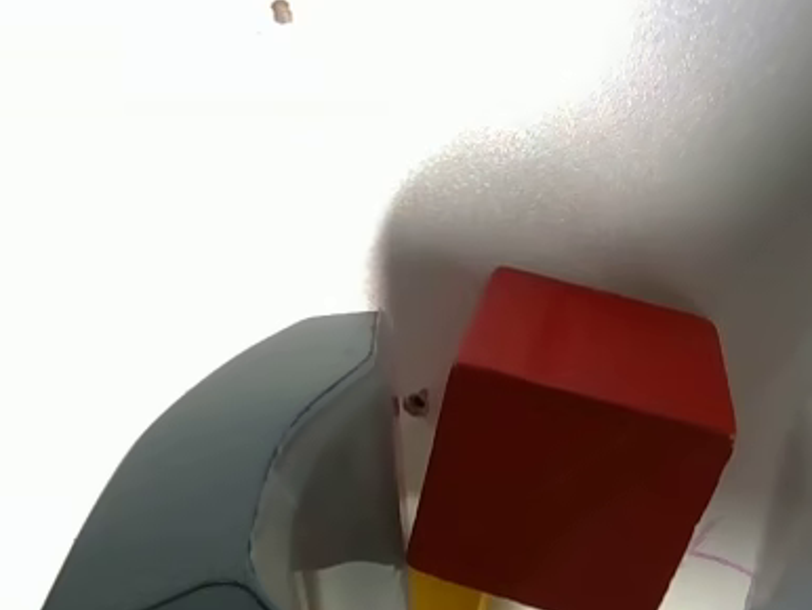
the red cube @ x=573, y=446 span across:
3.8 centimeters.
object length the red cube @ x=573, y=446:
5.4 centimeters.
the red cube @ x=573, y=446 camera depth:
11.2 centimeters.
